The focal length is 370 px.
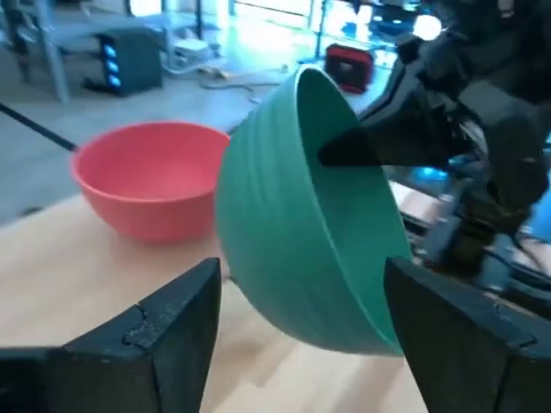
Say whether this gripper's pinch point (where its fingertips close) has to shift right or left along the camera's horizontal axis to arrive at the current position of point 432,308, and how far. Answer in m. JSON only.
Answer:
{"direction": "right", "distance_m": 0.026}

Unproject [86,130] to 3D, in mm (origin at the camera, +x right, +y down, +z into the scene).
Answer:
(-1439, -581, 2802)

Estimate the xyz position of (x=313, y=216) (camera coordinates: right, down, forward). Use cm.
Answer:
(1.2, 0.3, 11.5)

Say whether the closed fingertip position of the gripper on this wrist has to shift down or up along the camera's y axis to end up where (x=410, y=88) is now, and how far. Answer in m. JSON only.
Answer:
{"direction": "up", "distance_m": 0.090}

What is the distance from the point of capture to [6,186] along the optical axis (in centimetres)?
209.9

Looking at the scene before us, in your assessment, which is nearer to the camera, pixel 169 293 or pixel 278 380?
pixel 169 293

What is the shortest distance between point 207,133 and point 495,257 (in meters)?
0.46

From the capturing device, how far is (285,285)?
129 millimetres

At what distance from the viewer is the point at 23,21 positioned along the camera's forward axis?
324.6 cm

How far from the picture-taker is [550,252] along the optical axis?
623 mm

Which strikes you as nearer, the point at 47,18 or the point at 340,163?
the point at 340,163

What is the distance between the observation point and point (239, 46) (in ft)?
16.59

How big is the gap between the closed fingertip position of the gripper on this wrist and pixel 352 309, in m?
0.02

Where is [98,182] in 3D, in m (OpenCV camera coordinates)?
(-0.165, -0.022, 0.341)

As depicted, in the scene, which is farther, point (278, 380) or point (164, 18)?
point (164, 18)

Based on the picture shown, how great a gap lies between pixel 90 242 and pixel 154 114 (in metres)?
3.11

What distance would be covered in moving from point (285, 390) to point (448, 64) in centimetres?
35.0

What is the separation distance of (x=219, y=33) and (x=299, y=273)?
5.70 metres

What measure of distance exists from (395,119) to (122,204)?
0.20 m

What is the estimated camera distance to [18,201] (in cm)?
200.3

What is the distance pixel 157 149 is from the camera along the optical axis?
393 millimetres

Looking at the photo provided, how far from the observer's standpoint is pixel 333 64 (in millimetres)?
3955

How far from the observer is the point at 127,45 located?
3306 mm

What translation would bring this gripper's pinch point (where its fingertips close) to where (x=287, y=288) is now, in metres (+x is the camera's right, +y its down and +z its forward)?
(-0.004, 0.008, 0.020)

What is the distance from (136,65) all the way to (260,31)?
2.41m

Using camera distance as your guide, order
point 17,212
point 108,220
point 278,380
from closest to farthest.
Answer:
point 108,220 < point 278,380 < point 17,212

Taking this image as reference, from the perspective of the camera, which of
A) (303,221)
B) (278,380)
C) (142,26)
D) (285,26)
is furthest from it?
(285,26)
